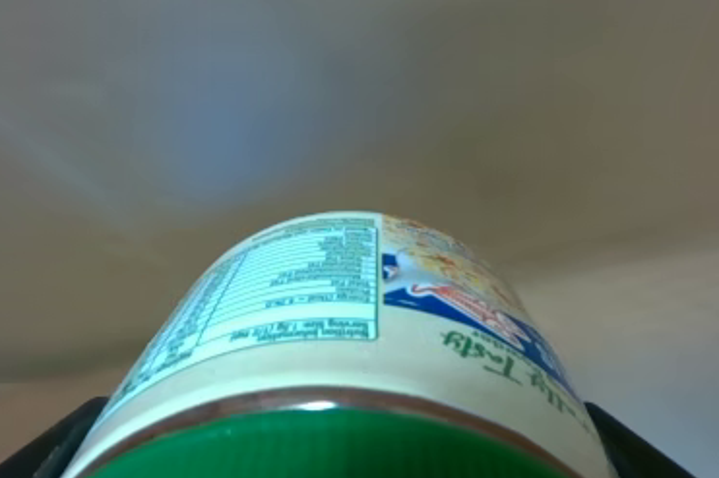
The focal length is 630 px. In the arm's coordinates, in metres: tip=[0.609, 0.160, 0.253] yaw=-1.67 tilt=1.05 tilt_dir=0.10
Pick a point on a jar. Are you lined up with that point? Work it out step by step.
Jar: at (343, 415)
Where the gripper would land if lowered straight down: (348, 433)
Offset right in the image ≈ 0.012 m
Offset up in the image ≈ -0.007 m, ignoring height (the point only appears above the landing spot because of the viewpoint)
Image right, in the arm's axes = (cos(yaw), sin(yaw)) = (cos(-1.67), sin(-1.67)) = (-0.099, -0.995)
Image up, in the arm's axes = (-sin(yaw), cos(yaw)) = (0.995, -0.099)
Move = offset right * image right + offset up * image up = 0.012 * (-0.099, -0.995) + (-0.007) * (0.995, -0.099) = (-0.008, -0.011) m
Goal = tip + move = (0.609, 0.160) + (-0.008, -0.011) = (0.601, 0.149) m
Length of the move = sqrt((-0.008)^2 + (-0.011)^2) = 0.014 m
Lined up (within 0.02 m)? 0.014 < 0.02, so yes
